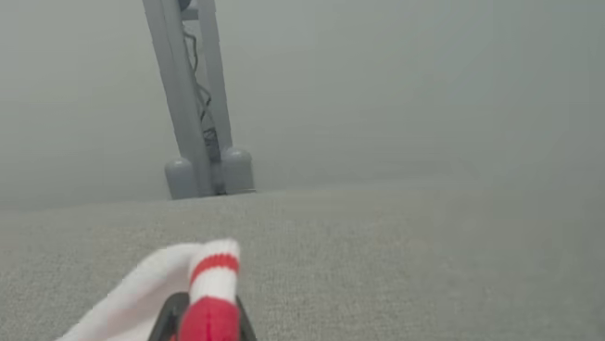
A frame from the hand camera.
Say whether the spot at pixel (x=492, y=60) sits closer to the lens than the spot at pixel (x=513, y=239) does. True or false?
Answer:
False.
How far away does the spot at pixel (x=448, y=105) sit from the point where this was shot?
Answer:
About 575 millimetres.
Estimate the true distance between the spot at pixel (x=119, y=119) and the spot at pixel (x=400, y=324).
Answer:
About 436 millimetres.
The spot at pixel (x=44, y=291) and the spot at pixel (x=119, y=119): which of them is farther from the lens?
Answer:
The spot at pixel (x=119, y=119).
How far would I have to move to get from the spot at pixel (x=571, y=38) to the spot at pixel (x=513, y=239) in a straight line?
Answer:
About 312 millimetres.
Check the photo: how much farther is the spot at pixel (x=571, y=38) than the spot at pixel (x=400, y=324)?
Answer:
About 298 millimetres.
What distance is there between the spot at pixel (x=44, y=291) and the spot at pixel (x=448, y=105)?
Answer:
About 469 millimetres.
